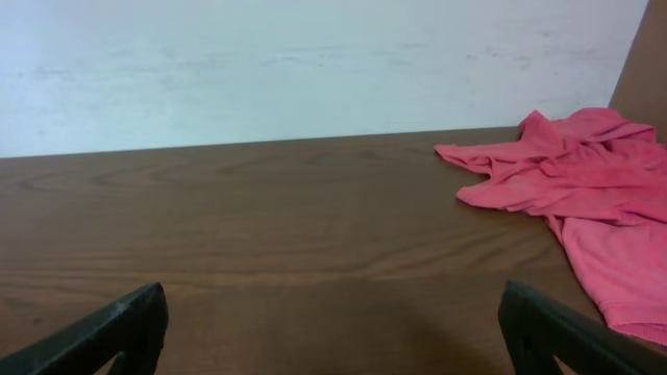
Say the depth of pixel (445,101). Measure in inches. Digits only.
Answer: 22.8
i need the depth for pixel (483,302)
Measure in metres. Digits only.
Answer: 0.291
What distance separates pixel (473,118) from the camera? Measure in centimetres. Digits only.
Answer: 59.7
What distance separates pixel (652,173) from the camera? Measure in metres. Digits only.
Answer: 0.426
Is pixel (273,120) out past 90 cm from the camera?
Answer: no
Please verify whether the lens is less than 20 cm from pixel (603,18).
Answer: no
